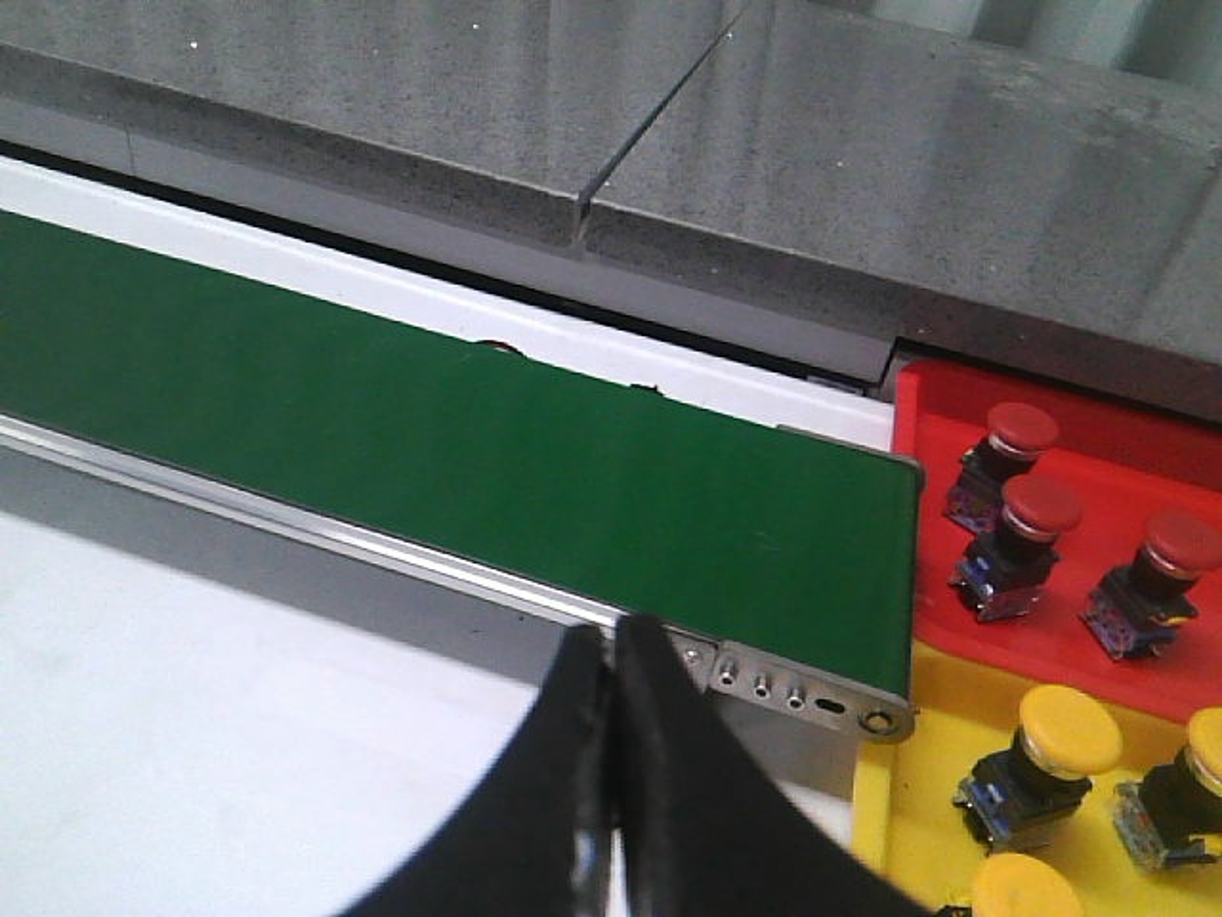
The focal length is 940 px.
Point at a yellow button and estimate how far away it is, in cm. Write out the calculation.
Location: (1072, 730)
Opposite edges: (1024, 730), (1117, 730)
Apparent span = 1117 - 1024 = 93 px
Physical span ~ 3.5 cm
Depth = focal length * physical span / apparent span = 940 * 3.5 / 93 = 35.4 cm
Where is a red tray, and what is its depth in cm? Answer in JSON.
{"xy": [1135, 463], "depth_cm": 61.7}
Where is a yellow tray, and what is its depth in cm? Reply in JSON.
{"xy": [909, 835], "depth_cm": 40.2}
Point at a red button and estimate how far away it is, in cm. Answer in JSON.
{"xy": [1180, 539], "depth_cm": 45.3}
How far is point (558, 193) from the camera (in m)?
0.625
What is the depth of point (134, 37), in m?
0.736
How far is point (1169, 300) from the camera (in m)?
0.613
